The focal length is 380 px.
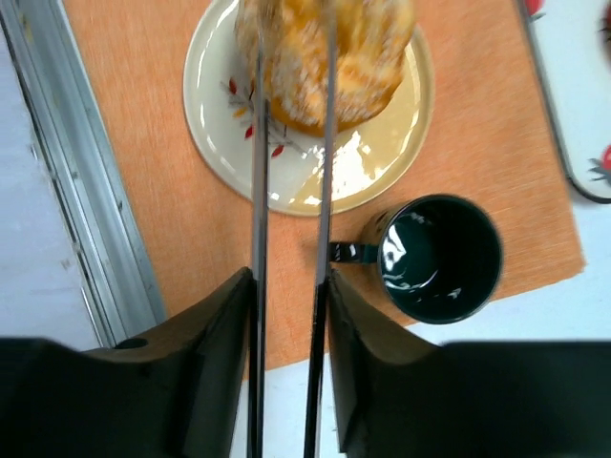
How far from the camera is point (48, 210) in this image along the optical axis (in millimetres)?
307

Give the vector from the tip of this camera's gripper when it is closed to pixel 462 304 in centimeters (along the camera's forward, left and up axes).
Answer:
(11.6, -11.8, -3.3)

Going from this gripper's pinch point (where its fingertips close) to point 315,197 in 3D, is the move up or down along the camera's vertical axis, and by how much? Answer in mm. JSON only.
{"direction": "up", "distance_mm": 49}

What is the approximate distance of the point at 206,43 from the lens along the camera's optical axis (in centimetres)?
30.5

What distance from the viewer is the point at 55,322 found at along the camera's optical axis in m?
0.315

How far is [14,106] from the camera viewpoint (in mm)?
300

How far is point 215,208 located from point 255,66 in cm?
12.3

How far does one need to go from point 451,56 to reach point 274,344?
296 millimetres

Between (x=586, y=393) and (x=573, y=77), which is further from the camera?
(x=573, y=77)

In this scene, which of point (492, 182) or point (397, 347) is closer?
point (397, 347)

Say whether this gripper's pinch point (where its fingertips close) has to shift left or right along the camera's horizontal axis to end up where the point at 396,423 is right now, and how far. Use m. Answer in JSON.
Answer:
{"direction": "right", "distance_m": 0.018}

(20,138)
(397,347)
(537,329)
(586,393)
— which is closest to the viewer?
(586,393)

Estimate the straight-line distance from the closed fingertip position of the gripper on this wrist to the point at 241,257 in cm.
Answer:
17.9

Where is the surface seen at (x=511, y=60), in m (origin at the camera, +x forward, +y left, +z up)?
(0.323, -0.179, 0.152)

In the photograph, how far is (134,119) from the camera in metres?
0.301

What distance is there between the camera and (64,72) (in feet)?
1.006

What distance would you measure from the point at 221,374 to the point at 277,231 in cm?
24.0

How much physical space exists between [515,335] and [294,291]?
8.63 inches

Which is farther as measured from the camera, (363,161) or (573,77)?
(573,77)

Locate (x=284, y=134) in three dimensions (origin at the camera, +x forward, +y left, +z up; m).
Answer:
(0.315, 0.018, 0.085)

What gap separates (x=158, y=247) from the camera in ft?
1.020

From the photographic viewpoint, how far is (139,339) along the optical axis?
3.11 inches

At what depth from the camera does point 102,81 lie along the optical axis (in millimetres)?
296

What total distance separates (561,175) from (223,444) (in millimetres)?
357

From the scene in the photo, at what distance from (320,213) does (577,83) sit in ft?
0.901

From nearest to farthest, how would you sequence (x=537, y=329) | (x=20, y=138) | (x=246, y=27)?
(x=246, y=27) → (x=20, y=138) → (x=537, y=329)

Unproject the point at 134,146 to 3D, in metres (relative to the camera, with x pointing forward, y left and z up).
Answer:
(0.302, 0.139, 0.072)
